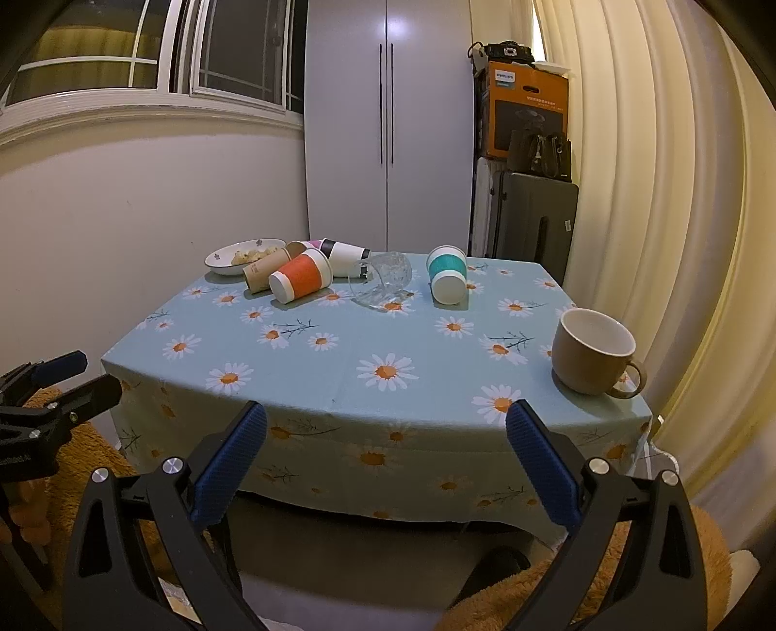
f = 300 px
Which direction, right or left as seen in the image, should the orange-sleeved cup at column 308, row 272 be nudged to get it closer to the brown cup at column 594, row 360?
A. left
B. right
B

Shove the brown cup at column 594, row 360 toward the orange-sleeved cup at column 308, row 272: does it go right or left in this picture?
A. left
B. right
A

